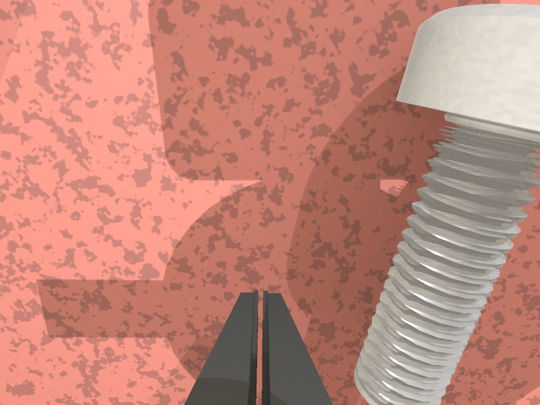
the spot at column 49, row 196 camera distance ... 3.5 inches
depth at the bolt seen at column 461, row 208 ... 2.5 inches
the bolt seen at column 461, row 208 / the spot at column 196, row 161 distance ... 2.3 inches
point-to-point distance the spot at column 94, row 15–the spot at column 49, row 196 ... 1.7 inches
larger camera distance the spot at column 535, row 370 or the spot at column 196, row 161 ... The spot at column 535, row 370
Euclidean distance the spot at column 139, row 389 to the spot at column 535, row 370 ... 4.7 inches
depth to the spot at column 393, row 119 ... 3.4 inches
